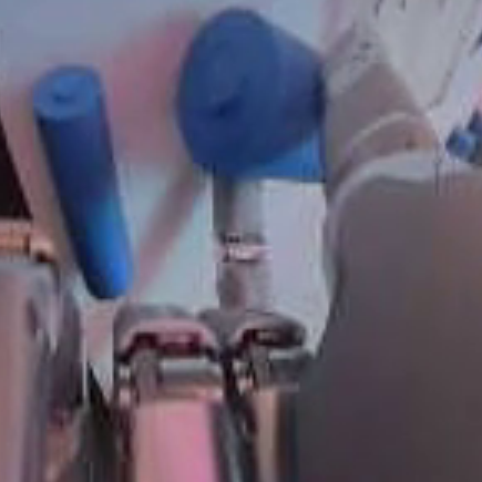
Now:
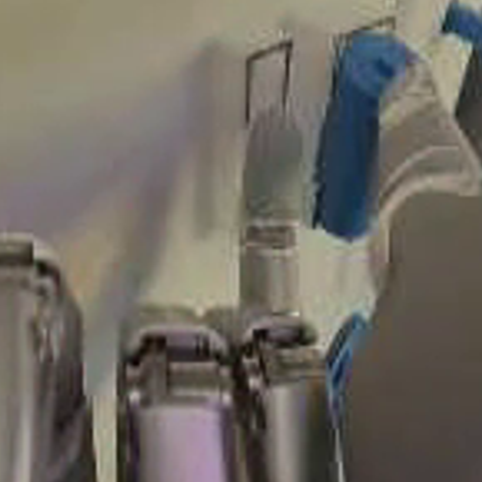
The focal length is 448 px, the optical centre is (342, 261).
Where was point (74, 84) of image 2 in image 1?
out of view
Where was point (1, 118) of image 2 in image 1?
out of view
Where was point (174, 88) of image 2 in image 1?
out of view
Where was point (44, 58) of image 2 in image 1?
out of view
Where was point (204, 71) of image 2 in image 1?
out of view
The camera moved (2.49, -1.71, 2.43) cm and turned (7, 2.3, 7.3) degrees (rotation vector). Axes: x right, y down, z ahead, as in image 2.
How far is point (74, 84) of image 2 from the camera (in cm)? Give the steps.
Same point in image 1: out of view, so can't triangulate
Depth: about 8.6 cm
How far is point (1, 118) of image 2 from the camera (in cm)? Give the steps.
Same point in image 1: out of view, so can't triangulate
Depth: about 7.4 cm
